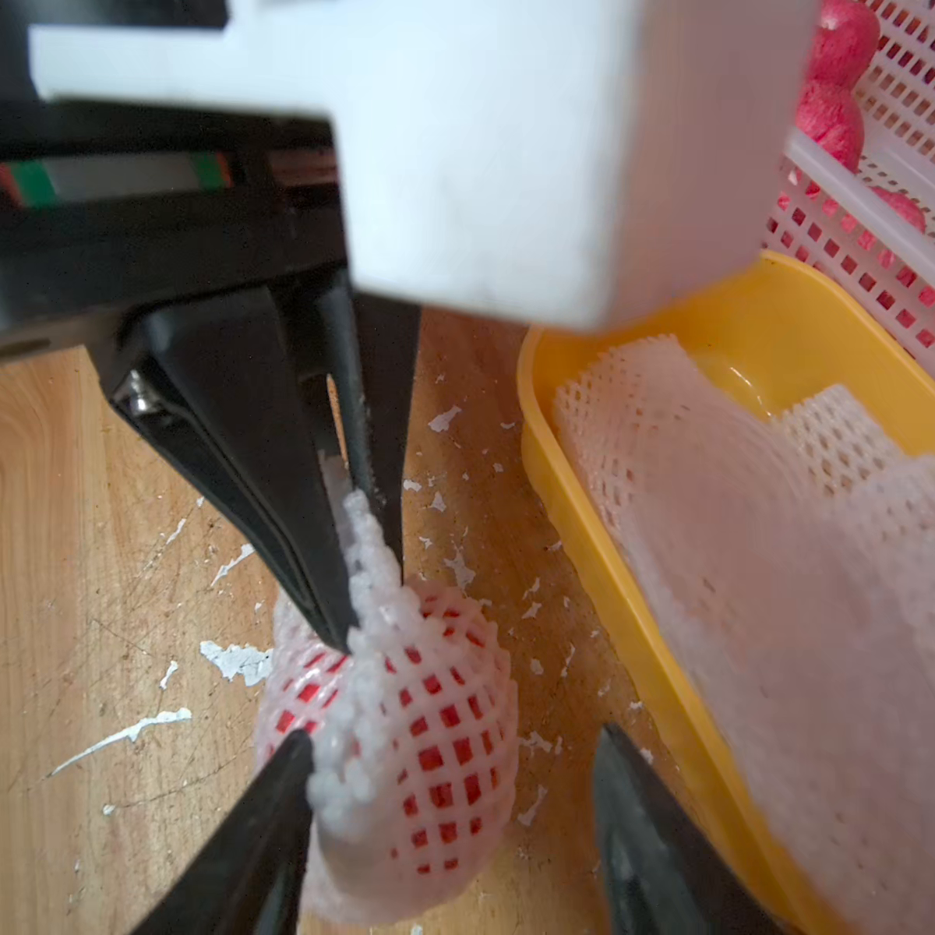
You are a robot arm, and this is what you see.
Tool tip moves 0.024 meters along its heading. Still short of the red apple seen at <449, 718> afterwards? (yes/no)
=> no
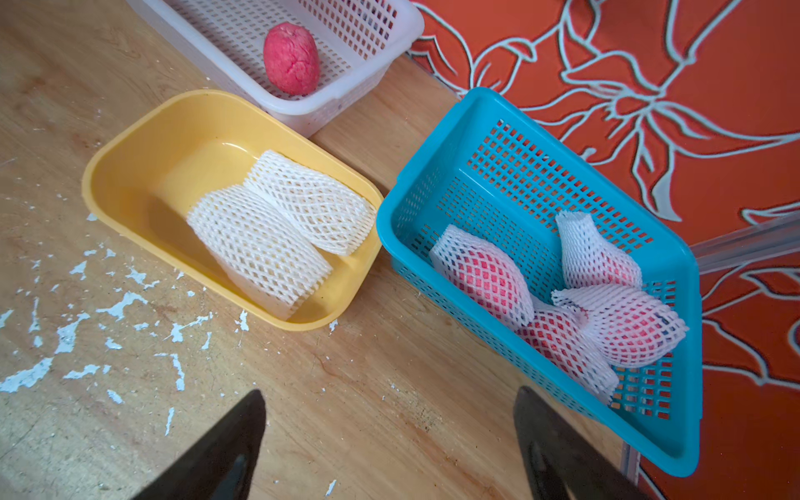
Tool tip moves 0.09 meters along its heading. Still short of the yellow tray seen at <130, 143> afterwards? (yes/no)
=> yes
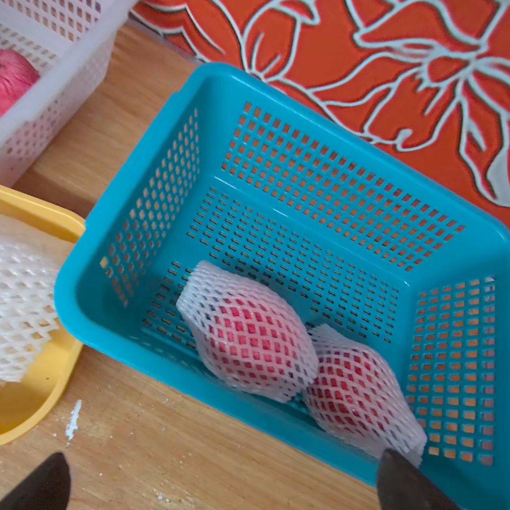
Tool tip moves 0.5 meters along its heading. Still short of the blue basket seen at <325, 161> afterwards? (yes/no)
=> no
